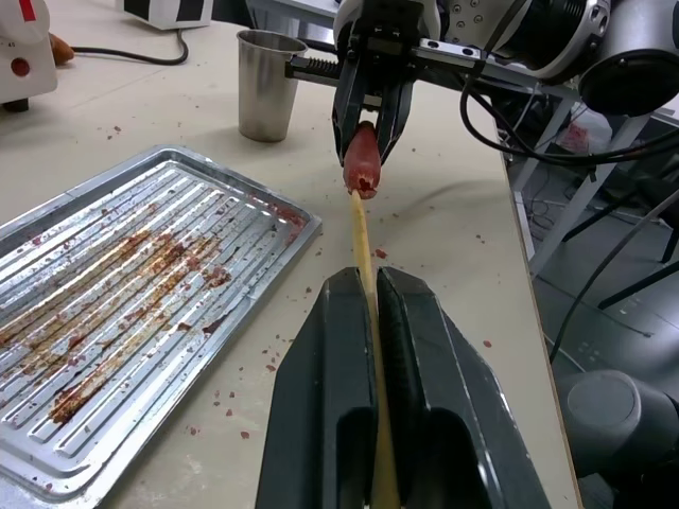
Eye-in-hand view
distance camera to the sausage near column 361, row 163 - 7.0 inches
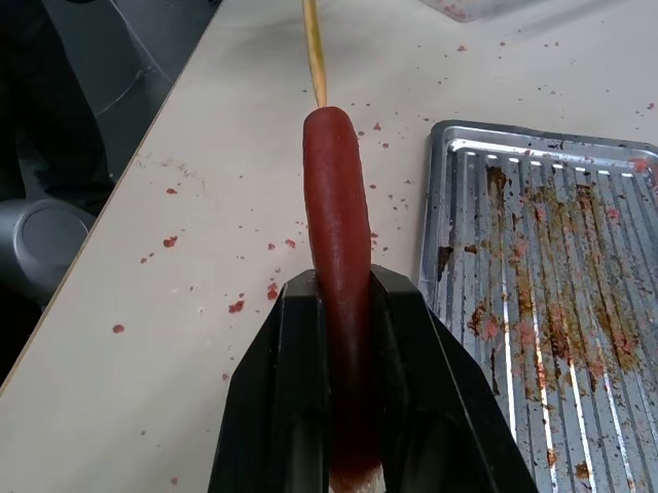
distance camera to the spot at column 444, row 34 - 13.2 inches
